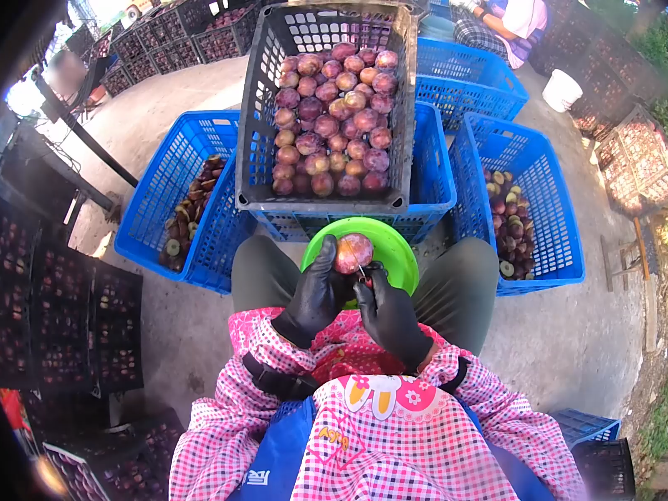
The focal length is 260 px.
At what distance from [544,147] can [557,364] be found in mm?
849

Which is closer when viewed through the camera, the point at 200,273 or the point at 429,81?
the point at 200,273

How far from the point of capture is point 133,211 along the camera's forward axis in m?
0.667

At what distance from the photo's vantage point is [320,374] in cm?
38.9

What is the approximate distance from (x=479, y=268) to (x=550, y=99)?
61.29 inches

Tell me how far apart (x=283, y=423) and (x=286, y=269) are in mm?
325

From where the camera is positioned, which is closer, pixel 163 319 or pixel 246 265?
pixel 246 265

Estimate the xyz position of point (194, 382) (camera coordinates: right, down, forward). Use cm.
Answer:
(-52.8, 47.1, 74.8)

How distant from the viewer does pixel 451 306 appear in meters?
0.417

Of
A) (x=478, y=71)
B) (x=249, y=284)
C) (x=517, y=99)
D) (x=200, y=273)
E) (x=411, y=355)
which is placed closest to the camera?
(x=411, y=355)

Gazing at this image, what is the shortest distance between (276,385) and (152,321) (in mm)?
839

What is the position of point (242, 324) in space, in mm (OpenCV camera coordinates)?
(-181, 140, 461)

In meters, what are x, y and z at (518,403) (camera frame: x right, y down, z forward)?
(0.260, 0.224, 0.249)

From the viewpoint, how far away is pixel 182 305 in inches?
33.31

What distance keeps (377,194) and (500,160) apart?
1.946ft

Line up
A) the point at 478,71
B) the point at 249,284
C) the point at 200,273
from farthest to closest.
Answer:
the point at 478,71, the point at 200,273, the point at 249,284

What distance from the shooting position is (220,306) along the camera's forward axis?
84.1 centimetres

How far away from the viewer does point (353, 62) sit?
52.7 centimetres

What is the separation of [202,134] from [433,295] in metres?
0.968

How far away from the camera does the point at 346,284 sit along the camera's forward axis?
1.278 feet

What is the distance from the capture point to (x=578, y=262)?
0.487 meters

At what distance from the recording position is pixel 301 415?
23.8 cm
